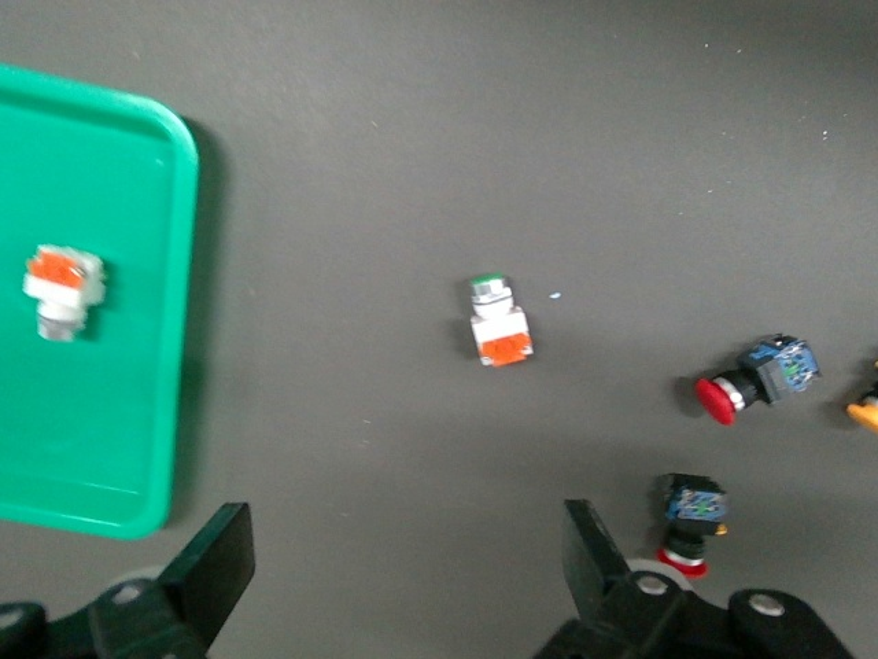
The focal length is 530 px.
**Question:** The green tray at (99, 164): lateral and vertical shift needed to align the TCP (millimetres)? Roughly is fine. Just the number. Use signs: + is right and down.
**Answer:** [-234, -165]

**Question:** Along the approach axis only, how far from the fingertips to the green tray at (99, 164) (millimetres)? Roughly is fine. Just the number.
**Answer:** 224

